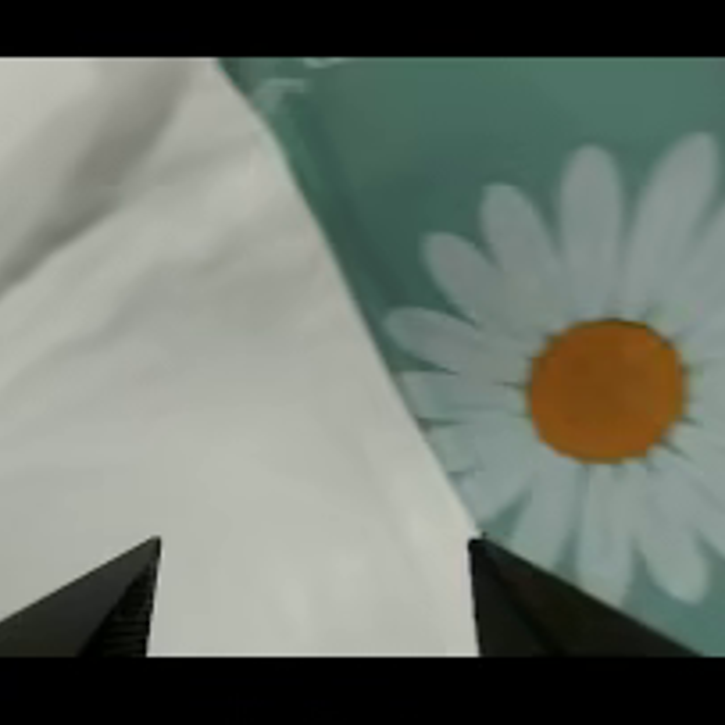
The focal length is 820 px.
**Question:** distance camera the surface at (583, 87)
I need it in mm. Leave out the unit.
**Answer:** 210

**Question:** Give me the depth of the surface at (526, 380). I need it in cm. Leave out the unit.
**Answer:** 23.4

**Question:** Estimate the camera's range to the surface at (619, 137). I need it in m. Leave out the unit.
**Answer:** 0.210

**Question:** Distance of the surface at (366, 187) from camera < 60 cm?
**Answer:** Yes.

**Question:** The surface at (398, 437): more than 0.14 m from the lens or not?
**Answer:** Yes.

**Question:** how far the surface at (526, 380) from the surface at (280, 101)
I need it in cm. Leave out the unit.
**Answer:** 10.8

